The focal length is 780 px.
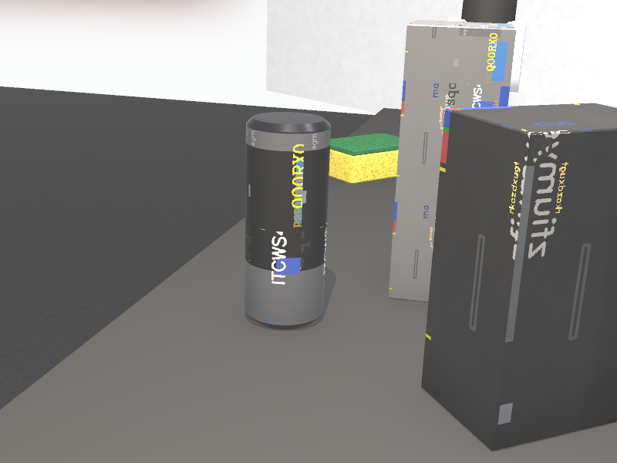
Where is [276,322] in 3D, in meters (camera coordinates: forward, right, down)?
(0.500, -0.021, 0.059)

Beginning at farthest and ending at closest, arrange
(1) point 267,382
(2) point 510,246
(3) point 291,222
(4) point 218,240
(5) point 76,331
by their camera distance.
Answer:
(5) point 76,331, (4) point 218,240, (3) point 291,222, (1) point 267,382, (2) point 510,246

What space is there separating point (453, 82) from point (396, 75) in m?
4.663

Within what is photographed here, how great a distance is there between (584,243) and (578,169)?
37 millimetres

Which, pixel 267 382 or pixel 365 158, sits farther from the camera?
pixel 365 158

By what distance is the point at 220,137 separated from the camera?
4279 millimetres

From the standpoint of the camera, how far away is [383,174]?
894 millimetres

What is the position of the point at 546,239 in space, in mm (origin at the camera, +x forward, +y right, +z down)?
(353, 108, 4)

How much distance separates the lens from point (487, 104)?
0.507 meters

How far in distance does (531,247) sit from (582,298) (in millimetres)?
45

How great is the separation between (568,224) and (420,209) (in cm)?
18.6

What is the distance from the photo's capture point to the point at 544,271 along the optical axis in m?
0.359

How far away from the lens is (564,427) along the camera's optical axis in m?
0.395

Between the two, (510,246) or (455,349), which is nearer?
(510,246)

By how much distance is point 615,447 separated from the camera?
15.29 inches

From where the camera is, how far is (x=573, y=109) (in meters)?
0.402

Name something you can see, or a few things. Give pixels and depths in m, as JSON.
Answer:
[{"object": "sponge", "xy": [364, 157], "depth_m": 0.870}, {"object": "can", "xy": [286, 217], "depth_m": 0.478}]

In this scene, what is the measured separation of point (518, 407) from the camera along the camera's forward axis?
1.241ft
